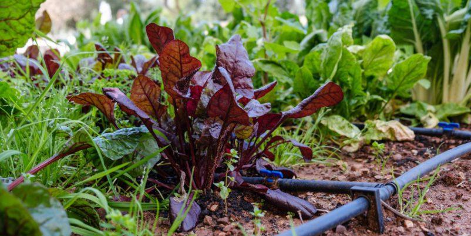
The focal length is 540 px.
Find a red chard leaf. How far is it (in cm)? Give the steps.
Location: (236, 65)
Endpoints: (227, 41), (251, 98)
Size in pixels = sqrt((251 - 227)^2 + (98 - 41)^2) = 62 px
Actual size ≈ 9.0 cm
Depth = focal length * actual size / size in pixels = 540 * 9.0 / 62 = 78.4 cm
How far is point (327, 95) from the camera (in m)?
0.81
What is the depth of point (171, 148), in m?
0.82
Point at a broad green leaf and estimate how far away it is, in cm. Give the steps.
Location: (120, 141)
Endpoints: (100, 148), (148, 132)
Size in pixels = sqrt((148 - 100)^2 + (148 - 132)^2) = 51 px
Actual size ≈ 7.1 cm
Depth = focal length * actual size / size in pixels = 540 * 7.1 / 51 = 75.2 cm
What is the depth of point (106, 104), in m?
0.80
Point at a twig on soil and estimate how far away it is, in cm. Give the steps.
Location: (398, 212)
Endpoints: (381, 203), (423, 221)
Size in pixels = sqrt((423 - 381)^2 + (221 - 203)^2) = 46 px
Actual size ≈ 6.3 cm
Depth = focal length * actual size / size in pixels = 540 * 6.3 / 46 = 74.0 cm
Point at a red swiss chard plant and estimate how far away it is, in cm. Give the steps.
Location: (211, 117)
Endpoints: (103, 59), (309, 159)
Size in pixels = sqrt((309 - 103)^2 + (159 - 59)^2) = 229 px
Actual size ≈ 34.2 cm
Depth = focal length * actual size / size in pixels = 540 * 34.2 / 229 = 80.6 cm
